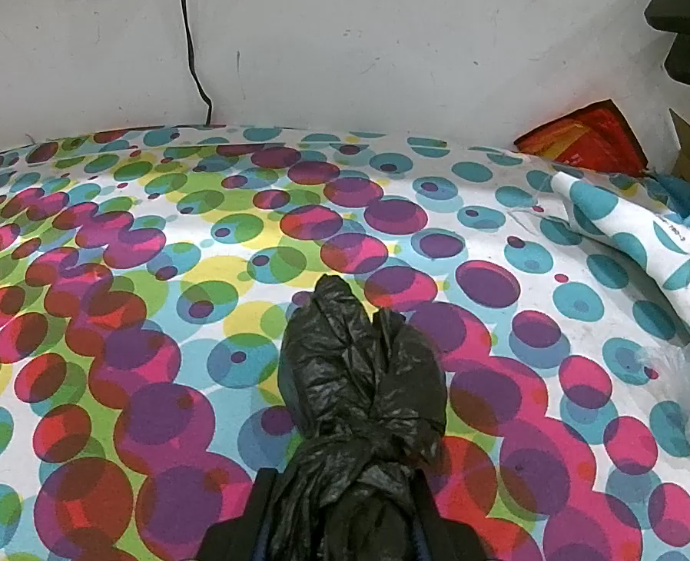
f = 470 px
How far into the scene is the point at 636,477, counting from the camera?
About 12.3 cm
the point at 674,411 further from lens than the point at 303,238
Nope
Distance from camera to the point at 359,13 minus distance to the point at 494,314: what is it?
About 7.6 cm
